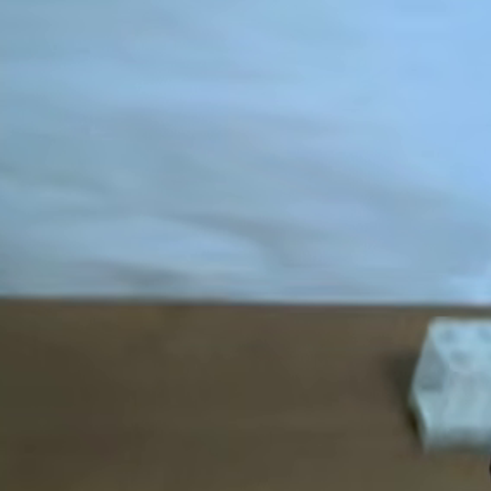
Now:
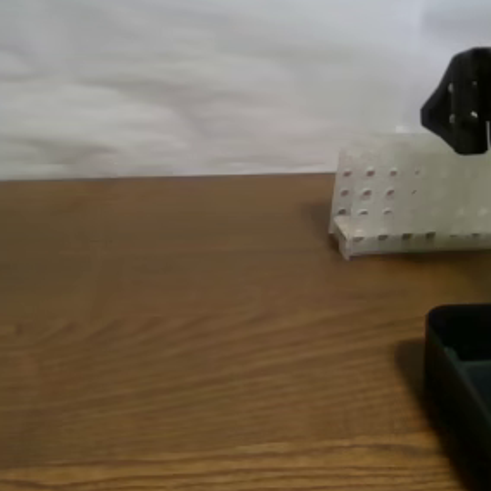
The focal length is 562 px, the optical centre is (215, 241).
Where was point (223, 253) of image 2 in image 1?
[297, 427]
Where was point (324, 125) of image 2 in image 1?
[409, 263]
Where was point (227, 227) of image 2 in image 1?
[302, 386]
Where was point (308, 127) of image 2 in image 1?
[392, 264]
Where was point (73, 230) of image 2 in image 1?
[147, 381]
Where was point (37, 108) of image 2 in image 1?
[116, 238]
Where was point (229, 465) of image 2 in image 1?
out of view
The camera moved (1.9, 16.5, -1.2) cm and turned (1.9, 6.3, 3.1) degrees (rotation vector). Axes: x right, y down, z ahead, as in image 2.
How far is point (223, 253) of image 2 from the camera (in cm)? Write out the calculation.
Same point in image 1: (297, 427)
Lens distortion: small
Corrected for the turn = (297, 427) rotated by (-1.9, -6.3, -3.1) degrees = (246, 443)
Disparity in y = 443 - 253 = 190 px
Pixels from centre = 443 - 241 = 202 px
Depth = (focal length * move down - pixels from centre * move ahead) / disparity = (562 * 16.5 - 202 * (-1.2)) / 190 = (9273 - (-242.4)) / 190 = 9515.4 / 190 = 50.1 cm
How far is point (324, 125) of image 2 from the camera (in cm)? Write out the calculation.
Same point in image 1: (409, 263)
Lens distortion: small
Corrected for the turn = (409, 263) rotated by (-1.9, -6.3, -3.1) degrees = (344, 272)
Disparity in y = 272 - 125 = 147 px
Pixels from centre = 272 - 241 = 31 px
Depth = (focal length * move down - pixels from centre * move ahead) / disparity = (562 * 16.5 - 31 * (-1.2)) / 147 = (9273 - (-37.2)) / 147 = 9310.2 / 147 = 63.3 cm
